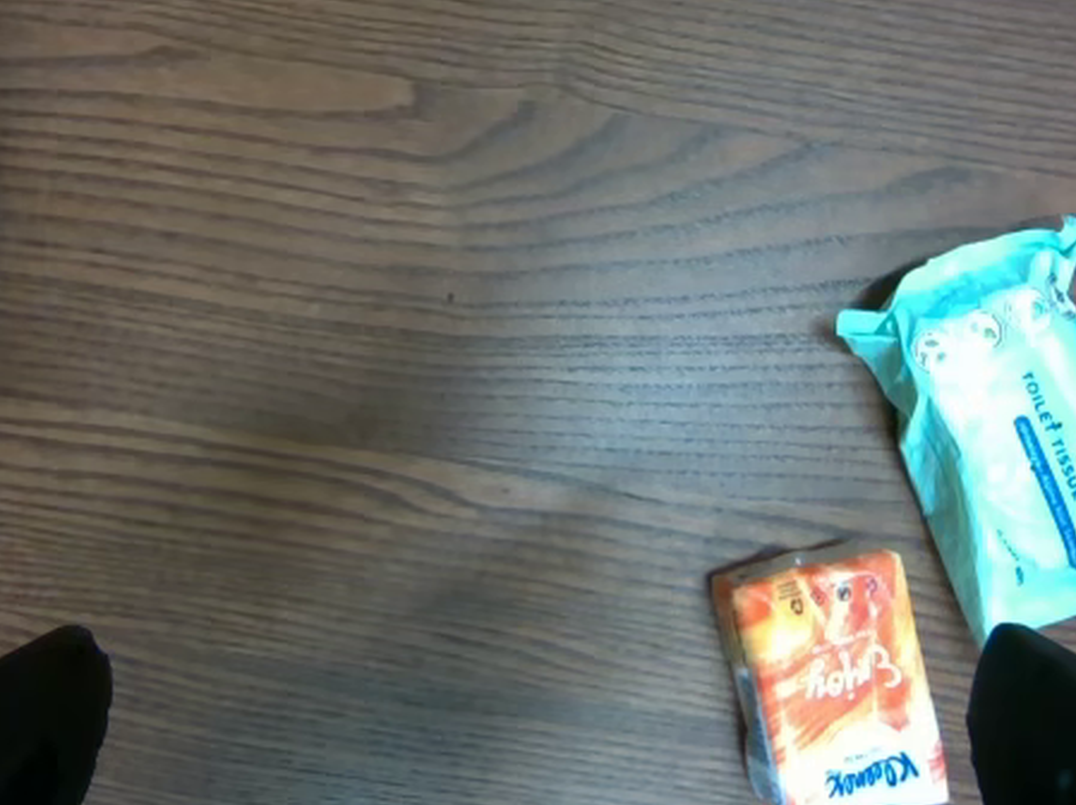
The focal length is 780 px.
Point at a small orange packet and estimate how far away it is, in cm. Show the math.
Position in the image: (813, 607)
Edge pixels: (742, 706), (923, 669)
Size in pixels = sqrt((923 - 742)^2 + (706 - 669)^2) = 185 px
Actual size: about 5.2 cm
Distance = focal length * actual size / size in pixels = 780 * 5.2 / 185 = 21.9 cm
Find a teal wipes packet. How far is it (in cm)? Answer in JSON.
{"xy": [1053, 492], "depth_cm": 22.5}
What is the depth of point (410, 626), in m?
0.251
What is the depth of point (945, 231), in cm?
25.6
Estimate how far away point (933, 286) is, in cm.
24.3
